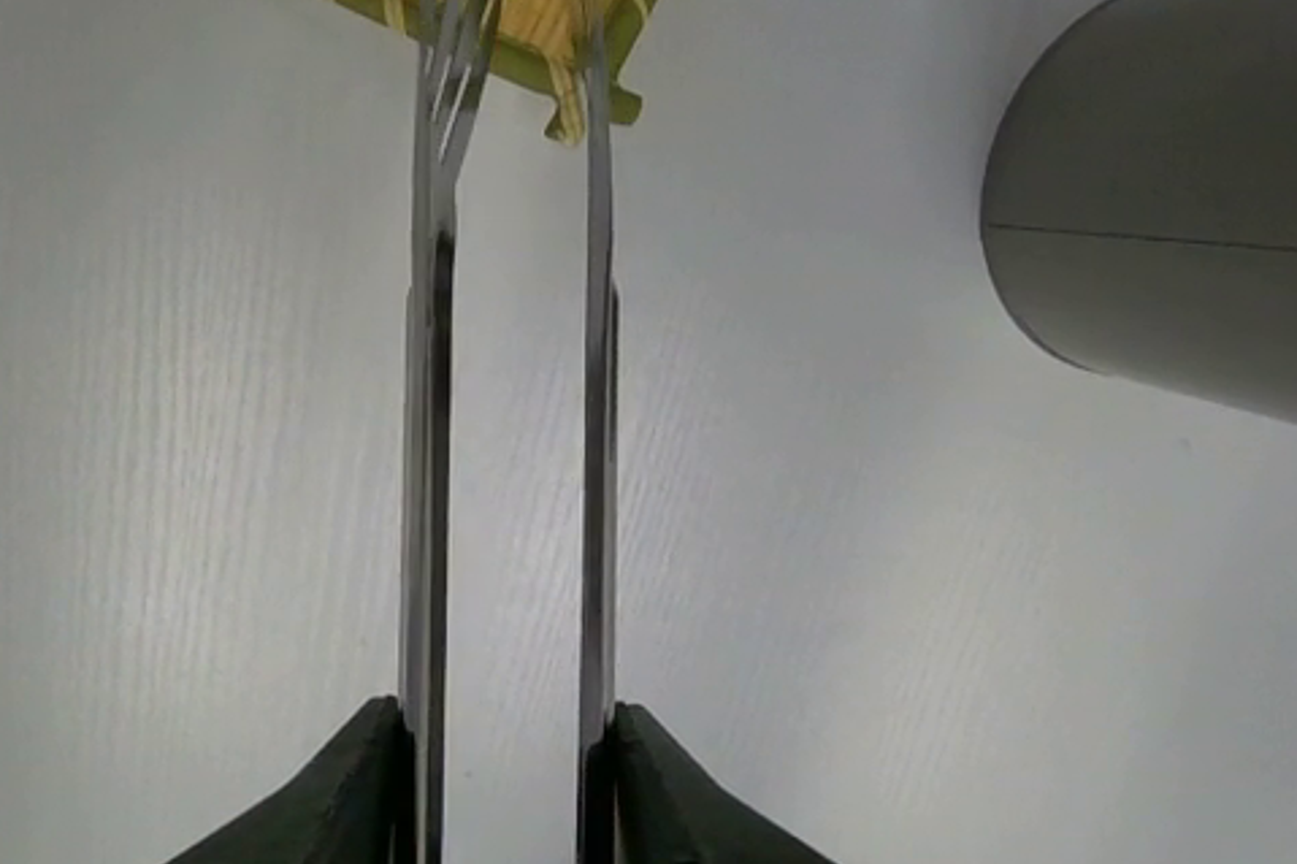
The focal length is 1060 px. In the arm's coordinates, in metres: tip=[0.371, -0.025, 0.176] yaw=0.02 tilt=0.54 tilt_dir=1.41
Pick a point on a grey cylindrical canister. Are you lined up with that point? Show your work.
Grey cylindrical canister: pixel (1187, 177)
Spot straight below the gripper: (460, 467)
Gap right in the image ≈ 0.147 m
Gap up in the image ≈ 0.078 m
Image right, in the arm's axes = (cos(yaw), sin(yaw)) = (cos(0.02), sin(0.02)) = (1.000, 0.020)
Image up, in the arm's axes = (-sin(yaw), cos(yaw)) = (-0.020, 1.000)
Move = gap right * image right + gap up * image up = 0.147 * (1.000, 0.020) + 0.078 * (-0.020, 1.000) = (0.145, 0.081) m
New position = tip + move = (0.371, -0.025) + (0.145, 0.081) = (0.516, 0.056) m
Length of the move = sqrt(0.145^2 + 0.081^2) = 0.166 m
Lined up (within 0.02 m)? 0.166 >= 0.02, so no
